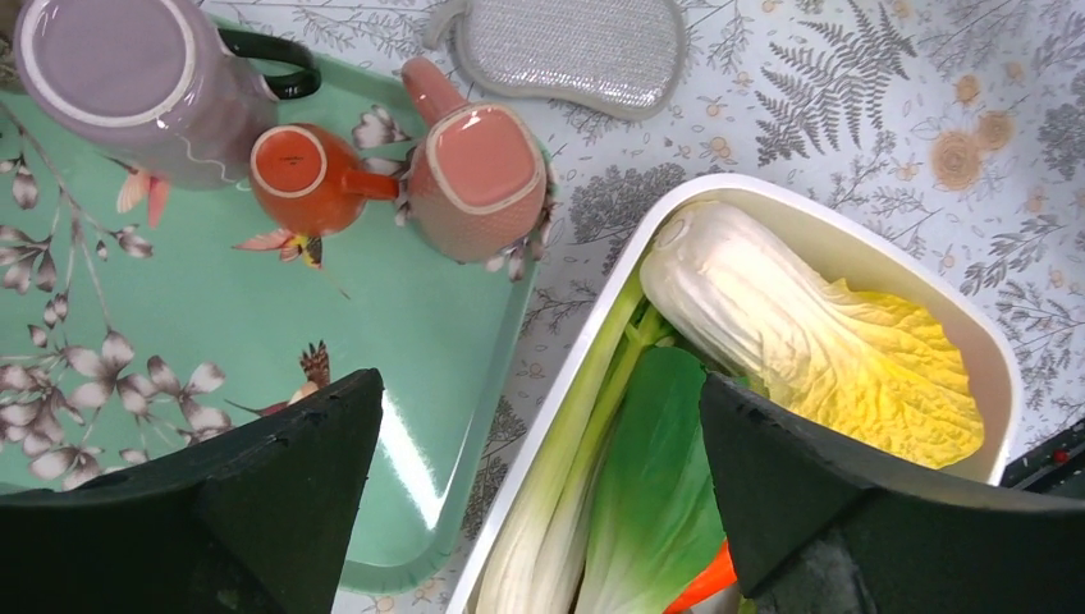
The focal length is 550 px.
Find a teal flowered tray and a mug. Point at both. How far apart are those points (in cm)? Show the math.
Teal flowered tray: at (160, 322), depth ~ 32.8 cm
Mug: at (310, 182), depth ~ 28.8 cm
Gap across the image ~ 13.2 cm
Depth gap = 32.8 - 28.8 = 4.0 cm
Straight-line distance = sqrt(gap across the image**2 + depth gap**2) = sqrt(13.2**2 + 4.0**2) = 13.8 cm
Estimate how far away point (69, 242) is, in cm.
32.0
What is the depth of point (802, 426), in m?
0.10
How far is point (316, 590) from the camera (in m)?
0.11
